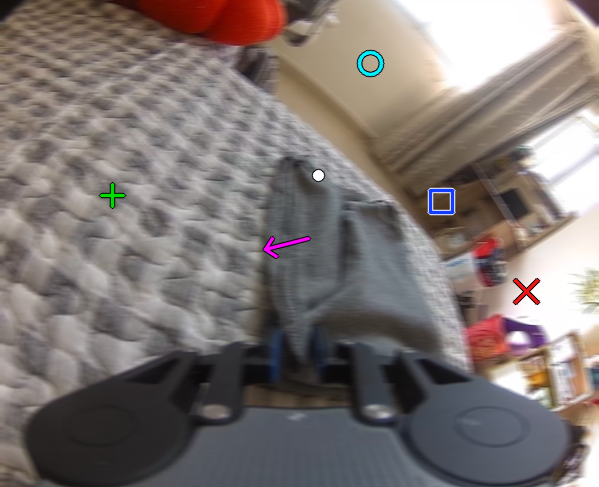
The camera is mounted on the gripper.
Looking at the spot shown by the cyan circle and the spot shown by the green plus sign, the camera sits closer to the spot shown by the green plus sign.
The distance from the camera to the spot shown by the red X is 141.4 cm.
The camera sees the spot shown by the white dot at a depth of 27.9 cm.
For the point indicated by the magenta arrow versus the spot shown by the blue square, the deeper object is the spot shown by the blue square.
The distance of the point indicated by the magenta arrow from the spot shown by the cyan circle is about 221.0 cm.
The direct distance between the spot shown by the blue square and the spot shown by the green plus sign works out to 254.7 cm.
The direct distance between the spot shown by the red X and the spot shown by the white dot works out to 193.9 cm.
